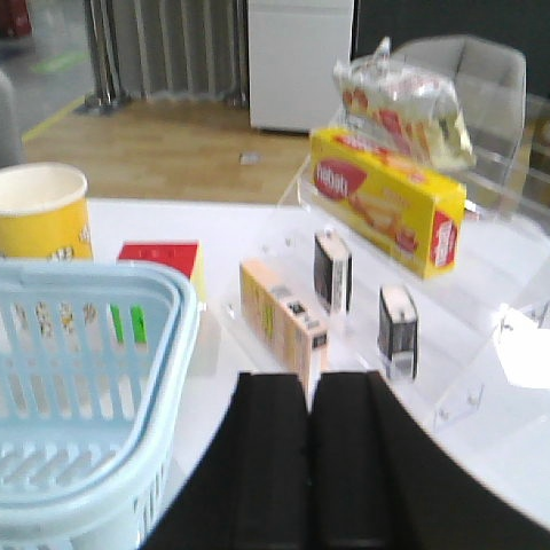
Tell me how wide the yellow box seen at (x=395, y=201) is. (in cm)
8.8 centimetres

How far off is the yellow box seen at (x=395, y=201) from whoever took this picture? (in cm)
51.2 centimetres

